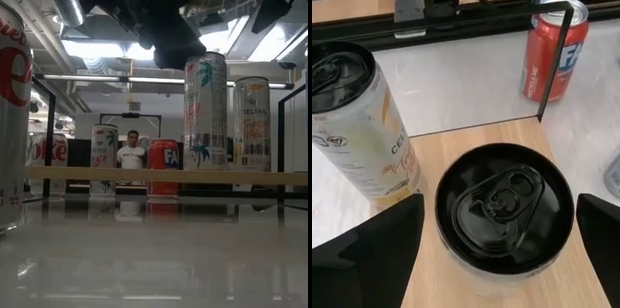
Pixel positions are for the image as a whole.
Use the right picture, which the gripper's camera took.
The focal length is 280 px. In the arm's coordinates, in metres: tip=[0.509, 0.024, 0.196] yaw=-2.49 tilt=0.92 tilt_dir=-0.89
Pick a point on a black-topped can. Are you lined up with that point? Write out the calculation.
Black-topped can: at (502, 213)
Where the gripper would land if lowered vertically: (498, 205)
Gap right in the picture ≈ 0.002 m
Gap up in the picture ≈ -0.004 m
Picture right, in the arm's axes = (cos(yaw), sin(yaw)) = (cos(-2.49), sin(-2.49)) = (-0.795, -0.606)
Picture up, in the arm's axes = (-sin(yaw), cos(yaw)) = (0.606, -0.795)
Move = gap right × picture right + gap up × picture up = 0.002 × (-0.795, -0.606) + (-0.004) × (0.606, -0.795) = (-0.004, 0.002) m
Goal = tip + move = (0.509, 0.024) + (-0.004, 0.002) = (0.505, 0.026) m
Distance to move = √((-0.004)² + 0.002²) = 0.004 m
Lined up (within 0.02 m)? 0.004 < 0.02, so yes
